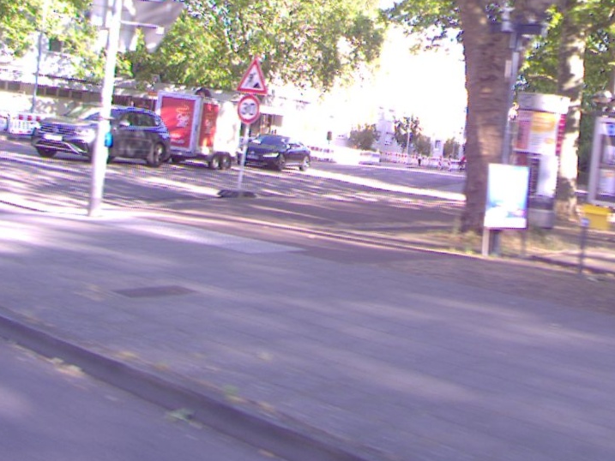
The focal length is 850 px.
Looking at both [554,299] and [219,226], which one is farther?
[219,226]

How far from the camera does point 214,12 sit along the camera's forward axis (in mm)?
68036

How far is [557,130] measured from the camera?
1721 cm

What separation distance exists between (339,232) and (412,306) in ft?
21.1

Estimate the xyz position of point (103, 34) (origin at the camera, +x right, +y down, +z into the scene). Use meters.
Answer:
(-2.77, -2.65, 12.41)

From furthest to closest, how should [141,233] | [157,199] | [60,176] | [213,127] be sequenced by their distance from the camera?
[213,127] > [60,176] > [157,199] > [141,233]

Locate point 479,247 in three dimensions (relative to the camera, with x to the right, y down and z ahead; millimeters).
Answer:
(2679, 265, 12933)

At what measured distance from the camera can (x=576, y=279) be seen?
32.8 ft

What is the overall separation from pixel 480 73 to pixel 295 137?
191 ft

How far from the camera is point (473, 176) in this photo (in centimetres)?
1381

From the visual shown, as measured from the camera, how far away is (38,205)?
14.1m

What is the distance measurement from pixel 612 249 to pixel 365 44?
4250 centimetres

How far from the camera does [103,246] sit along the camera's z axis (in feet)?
31.3

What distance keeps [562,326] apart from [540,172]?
35.9 feet

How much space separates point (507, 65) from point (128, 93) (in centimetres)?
5566

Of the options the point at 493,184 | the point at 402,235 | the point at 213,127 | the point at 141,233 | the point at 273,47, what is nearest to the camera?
the point at 141,233

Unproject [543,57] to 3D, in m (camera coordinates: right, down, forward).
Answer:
(12.37, -8.75, 42.82)

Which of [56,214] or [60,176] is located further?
[60,176]

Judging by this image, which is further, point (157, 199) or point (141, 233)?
point (157, 199)

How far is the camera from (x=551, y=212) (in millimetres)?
17404

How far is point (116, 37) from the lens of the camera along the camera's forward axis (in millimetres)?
12510

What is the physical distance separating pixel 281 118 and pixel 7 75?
64.3ft

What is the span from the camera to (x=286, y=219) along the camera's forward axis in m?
15.0
